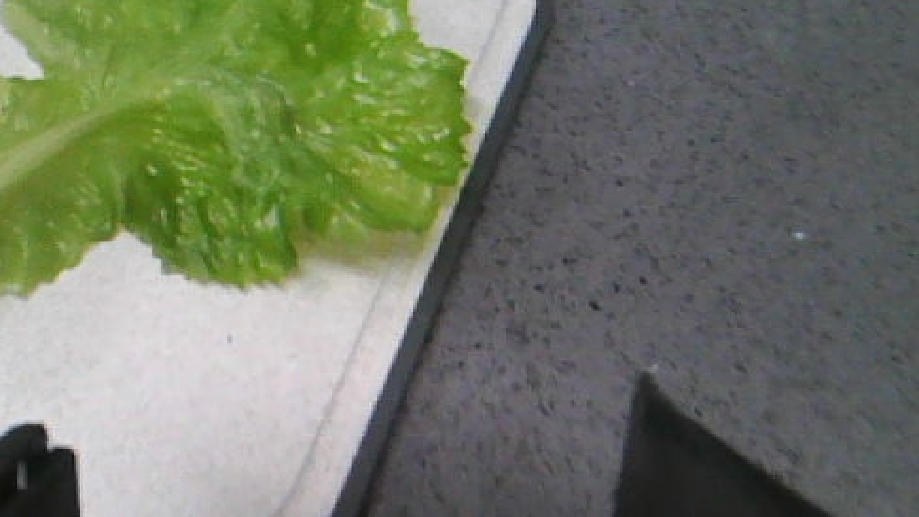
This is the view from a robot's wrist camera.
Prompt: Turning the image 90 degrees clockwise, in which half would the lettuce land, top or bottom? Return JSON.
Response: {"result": "top"}

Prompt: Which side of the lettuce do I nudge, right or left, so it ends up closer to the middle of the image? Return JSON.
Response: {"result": "left"}

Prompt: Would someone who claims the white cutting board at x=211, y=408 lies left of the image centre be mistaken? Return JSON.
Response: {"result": "no"}

